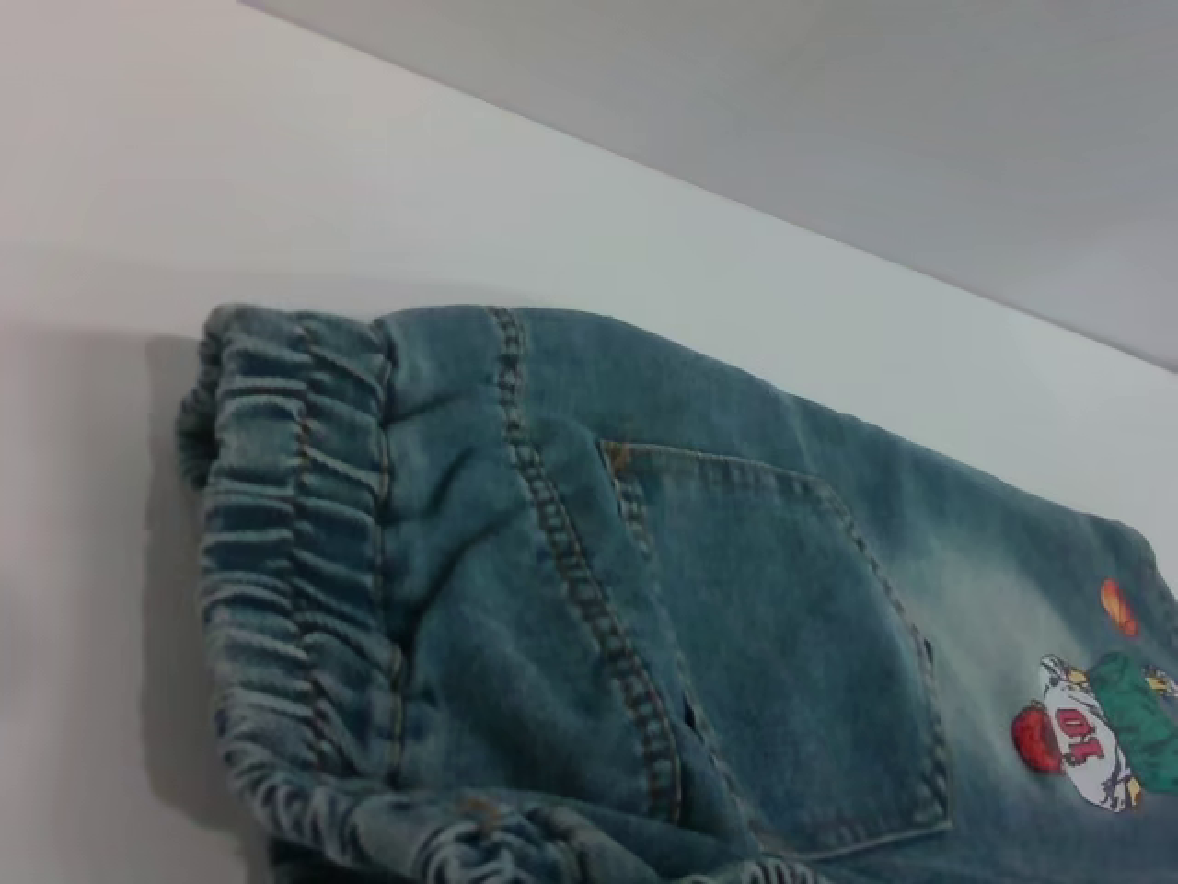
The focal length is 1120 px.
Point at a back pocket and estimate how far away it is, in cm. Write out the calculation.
Position in the image: (807, 662)
Opposite edges: (738, 459), (858, 848)
Apparent size = √((858 − 738)² + (848 − 459)²) = 407 px
Physical size ≈ 12.1 cm
Depth = focal length × physical size / apparent size = 1120 × 12.1 / 407 = 33.3 cm
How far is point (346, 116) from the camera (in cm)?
33.3
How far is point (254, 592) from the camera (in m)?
0.225
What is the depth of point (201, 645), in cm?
23.2
